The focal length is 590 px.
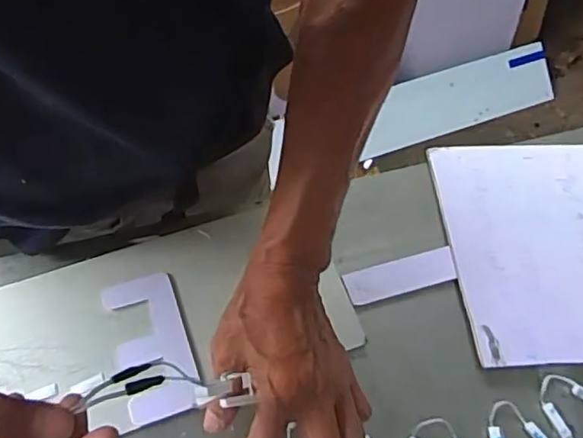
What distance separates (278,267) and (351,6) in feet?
0.577

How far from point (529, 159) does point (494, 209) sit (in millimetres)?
64

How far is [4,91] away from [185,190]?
20.2 centimetres

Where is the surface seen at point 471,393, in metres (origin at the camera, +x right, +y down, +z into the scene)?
(0.140, 0.137, 0.515)

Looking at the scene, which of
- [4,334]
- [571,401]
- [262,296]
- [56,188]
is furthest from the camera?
[571,401]

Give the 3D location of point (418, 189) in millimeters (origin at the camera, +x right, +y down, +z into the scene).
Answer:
(116, -31, 578)

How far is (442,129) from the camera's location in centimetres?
157.0

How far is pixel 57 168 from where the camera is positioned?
1.044ft

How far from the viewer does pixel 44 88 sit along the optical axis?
25.7 cm

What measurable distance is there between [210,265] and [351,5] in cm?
24.2

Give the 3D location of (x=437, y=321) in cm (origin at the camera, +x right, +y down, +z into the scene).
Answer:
(12.0, 8.4, 53.4)

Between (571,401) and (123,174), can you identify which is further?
(571,401)

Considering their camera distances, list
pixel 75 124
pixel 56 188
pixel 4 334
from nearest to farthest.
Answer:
pixel 75 124 < pixel 56 188 < pixel 4 334

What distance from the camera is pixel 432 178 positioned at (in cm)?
58.0

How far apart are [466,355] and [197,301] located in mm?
229

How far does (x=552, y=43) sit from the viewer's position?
168.6 cm

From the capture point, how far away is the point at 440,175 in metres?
0.580

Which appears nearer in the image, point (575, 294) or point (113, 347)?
point (113, 347)

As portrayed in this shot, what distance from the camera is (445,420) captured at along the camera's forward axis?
0.500 meters

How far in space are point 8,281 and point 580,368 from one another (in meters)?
0.482

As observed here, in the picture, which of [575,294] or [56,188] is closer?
[56,188]

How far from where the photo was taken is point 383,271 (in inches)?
21.10

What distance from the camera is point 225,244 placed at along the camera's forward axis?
50.6cm
